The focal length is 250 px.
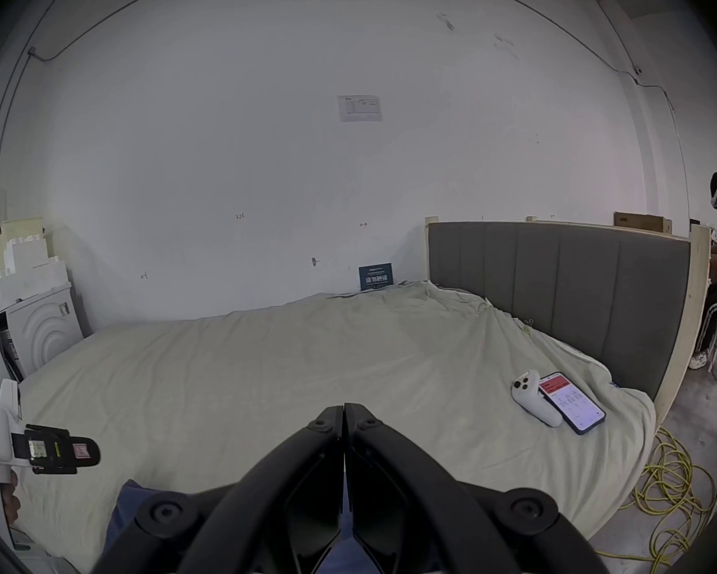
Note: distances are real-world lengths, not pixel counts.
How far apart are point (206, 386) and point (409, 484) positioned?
0.634m

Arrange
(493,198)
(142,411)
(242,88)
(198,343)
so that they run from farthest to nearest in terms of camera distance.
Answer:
(493,198) → (242,88) → (198,343) → (142,411)

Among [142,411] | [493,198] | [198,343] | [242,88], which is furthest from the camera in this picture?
[493,198]

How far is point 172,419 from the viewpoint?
39.0cm

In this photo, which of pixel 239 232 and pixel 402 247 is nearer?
pixel 239 232

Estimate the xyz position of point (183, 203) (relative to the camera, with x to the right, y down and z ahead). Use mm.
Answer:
(-879, -434, 1044)

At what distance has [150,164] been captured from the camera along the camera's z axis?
37.21 inches

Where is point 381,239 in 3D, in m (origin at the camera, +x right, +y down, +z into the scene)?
(0.121, -0.246, 1.289)

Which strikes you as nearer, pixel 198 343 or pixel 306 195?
pixel 198 343

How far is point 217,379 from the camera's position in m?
0.545

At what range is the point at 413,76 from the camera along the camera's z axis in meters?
1.118

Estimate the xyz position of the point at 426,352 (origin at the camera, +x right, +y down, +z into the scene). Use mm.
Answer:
(164, 156, 587)

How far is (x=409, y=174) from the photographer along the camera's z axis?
1.246 meters

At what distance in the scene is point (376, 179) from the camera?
122.0cm

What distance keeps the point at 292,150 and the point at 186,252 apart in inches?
29.14

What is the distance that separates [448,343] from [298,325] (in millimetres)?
511

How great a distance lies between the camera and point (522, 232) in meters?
0.596

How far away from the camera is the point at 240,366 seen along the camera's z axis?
61.0cm

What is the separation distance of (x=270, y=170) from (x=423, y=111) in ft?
2.933

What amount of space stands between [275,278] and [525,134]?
188.2 centimetres

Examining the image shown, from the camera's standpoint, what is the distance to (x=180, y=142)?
0.964 metres

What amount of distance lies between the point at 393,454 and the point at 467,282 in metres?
0.937
